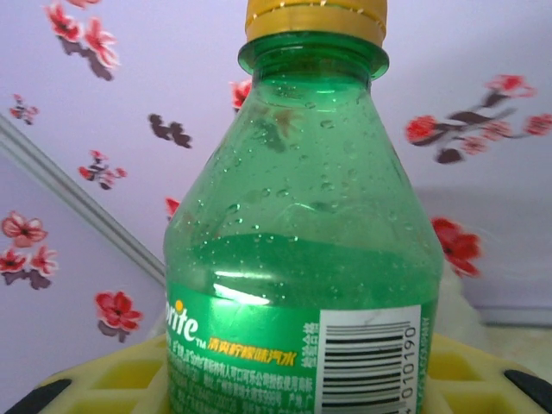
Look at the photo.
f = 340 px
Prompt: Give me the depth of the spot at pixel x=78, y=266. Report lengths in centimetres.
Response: 65.2 cm

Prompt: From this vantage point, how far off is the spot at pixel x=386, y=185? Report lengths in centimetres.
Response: 6.5 cm

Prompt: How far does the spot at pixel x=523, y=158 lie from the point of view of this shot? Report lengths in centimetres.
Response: 31.8 cm

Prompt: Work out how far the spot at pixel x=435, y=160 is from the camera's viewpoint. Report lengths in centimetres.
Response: 35.3 cm

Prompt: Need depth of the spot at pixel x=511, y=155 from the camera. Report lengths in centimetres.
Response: 32.0 cm

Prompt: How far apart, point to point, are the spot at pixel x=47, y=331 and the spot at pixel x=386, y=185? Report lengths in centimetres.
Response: 72.4 cm

